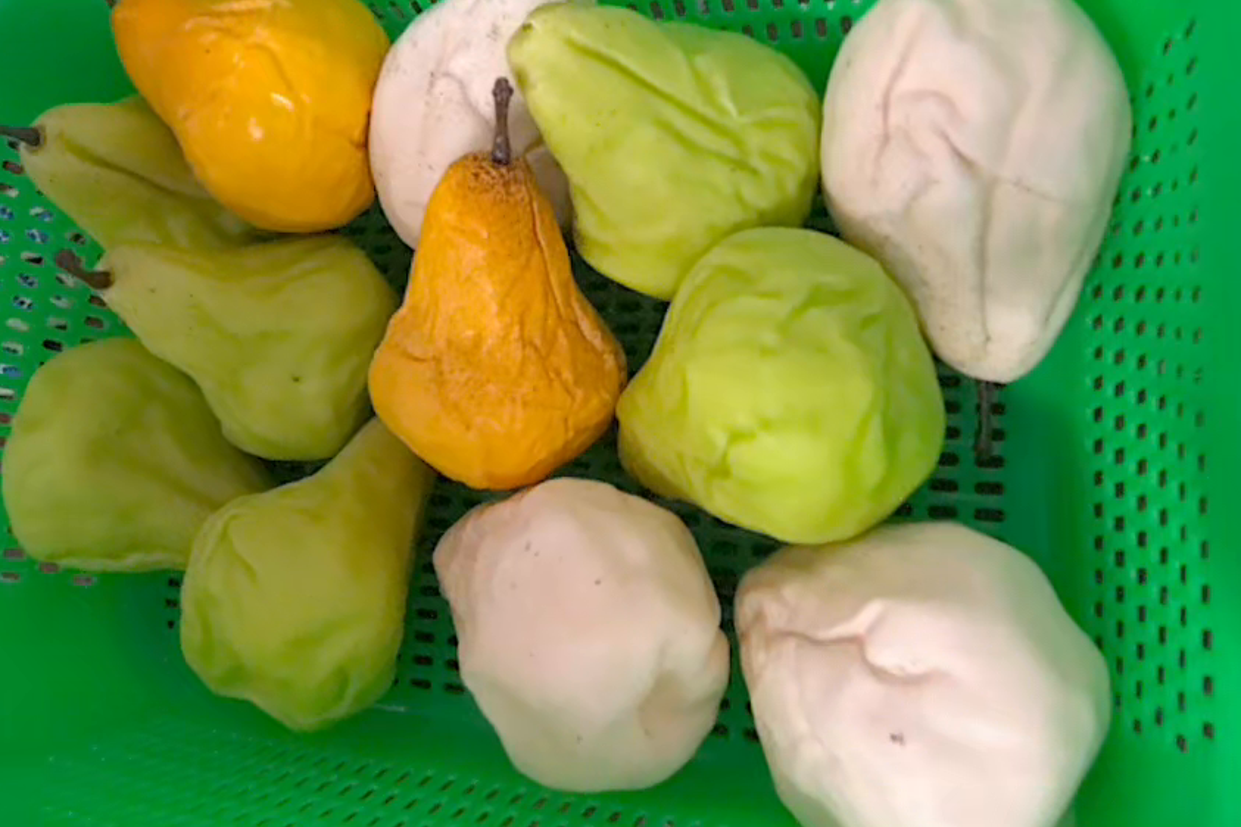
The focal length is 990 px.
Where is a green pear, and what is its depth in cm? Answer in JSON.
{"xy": [298, 574], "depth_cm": 25.7}
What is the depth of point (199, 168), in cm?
28.5
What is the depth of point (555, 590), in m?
0.23
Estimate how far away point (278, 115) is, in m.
0.27
